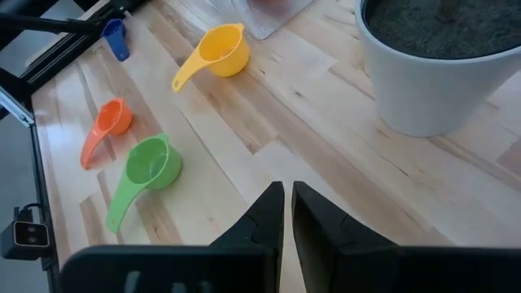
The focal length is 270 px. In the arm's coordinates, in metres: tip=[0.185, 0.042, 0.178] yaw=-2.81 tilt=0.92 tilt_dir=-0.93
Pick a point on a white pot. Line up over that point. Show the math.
White pot: pixel (431, 90)
Where the gripper would land: (346, 251)
Error right in the picture ~ 0.090 m
Error up in the picture ~ 0.099 m
Picture right, in the arm's axes = (cos(yaw), sin(yaw)) = (cos(-2.81), sin(-2.81)) = (-0.946, -0.326)
Picture up, in the arm's axes = (-sin(yaw), cos(yaw)) = (0.326, -0.946)
Move = error right * picture right + error up * picture up = 0.090 * (-0.946, -0.326) + 0.099 * (0.326, -0.946) = (-0.053, -0.123) m
New position = tip + move = (0.185, 0.042) + (-0.053, -0.123) = (0.132, -0.081) m
Length of the move = sqrt((-0.053)**2 + (-0.123)**2) = 0.134 m
Lined up already (within 0.02 m)? 0.134 >= 0.02, so no
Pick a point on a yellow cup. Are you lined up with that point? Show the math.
Yellow cup: pixel (225, 36)
Where the gripper would land: (346, 251)
Error right in the picture ~ -0.137 m
Error up in the picture ~ 0.325 m
Picture right, in the arm's axes = (cos(yaw), sin(yaw)) = (cos(-2.81), sin(-2.81)) = (-0.946, -0.326)
Picture up, in the arm's axes = (-sin(yaw), cos(yaw)) = (0.326, -0.946)
Move = error right * picture right + error up * picture up = -0.137 * (-0.946, -0.326) + 0.325 * (0.326, -0.946) = (0.236, -0.263) m
New position = tip + move = (0.185, 0.042) + (0.236, -0.263) = (0.421, -0.221) m
Length of the move = sqrt(0.236**2 + (-0.263)**2) = 0.353 m
Lined up (within 0.02 m)? 0.353 >= 0.02, so no
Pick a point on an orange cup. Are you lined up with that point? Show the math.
Orange cup: pixel (115, 116)
Where the gripper would land: (346, 251)
Error right in the picture ~ -0.345 m
Error up in the picture ~ 0.226 m
Picture right, in the arm's axes = (cos(yaw), sin(yaw)) = (cos(-2.81), sin(-2.81)) = (-0.946, -0.326)
Picture up, in the arm's axes = (-sin(yaw), cos(yaw)) = (0.326, -0.946)
Move = error right * picture right + error up * picture up = -0.345 * (-0.946, -0.326) + 0.226 * (0.326, -0.946) = (0.400, -0.101) m
New position = tip + move = (0.185, 0.042) + (0.400, -0.101) = (0.585, -0.059) m
Length of the move = sqrt(0.400**2 + (-0.101)**2) = 0.413 m
Lined up (within 0.02 m)? 0.413 >= 0.02, so no
